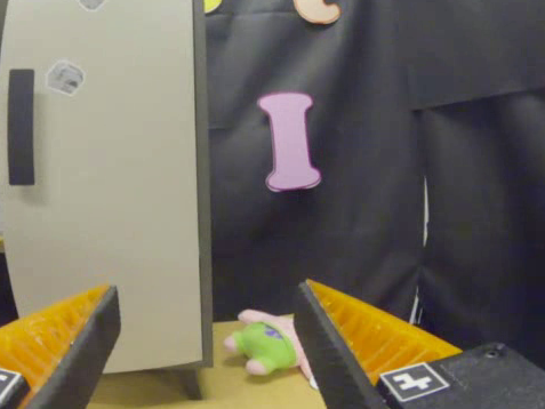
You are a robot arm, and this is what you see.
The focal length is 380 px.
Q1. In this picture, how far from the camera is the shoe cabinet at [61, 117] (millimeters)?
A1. I'd say 378 millimeters.

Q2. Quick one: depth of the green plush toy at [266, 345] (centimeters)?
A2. Close to 74.9 centimeters.

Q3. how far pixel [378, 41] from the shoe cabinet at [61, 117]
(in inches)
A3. Close to 42.2 inches.

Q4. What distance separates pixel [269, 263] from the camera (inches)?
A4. It's about 42.4 inches away.

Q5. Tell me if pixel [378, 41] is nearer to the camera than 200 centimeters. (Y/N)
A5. Y

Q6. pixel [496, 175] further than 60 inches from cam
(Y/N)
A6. N

